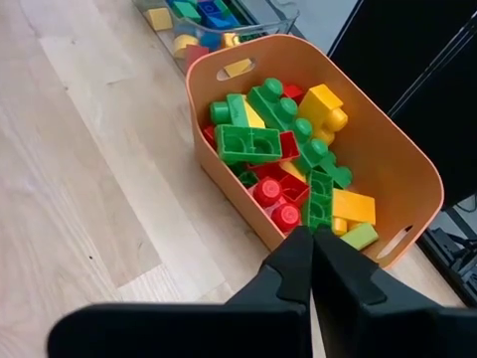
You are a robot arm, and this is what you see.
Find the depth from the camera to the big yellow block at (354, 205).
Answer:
40.5 centimetres
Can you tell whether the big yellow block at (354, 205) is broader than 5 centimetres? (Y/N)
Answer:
N
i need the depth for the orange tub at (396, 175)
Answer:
38.9 centimetres
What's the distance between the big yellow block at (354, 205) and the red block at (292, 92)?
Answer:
16.7 centimetres
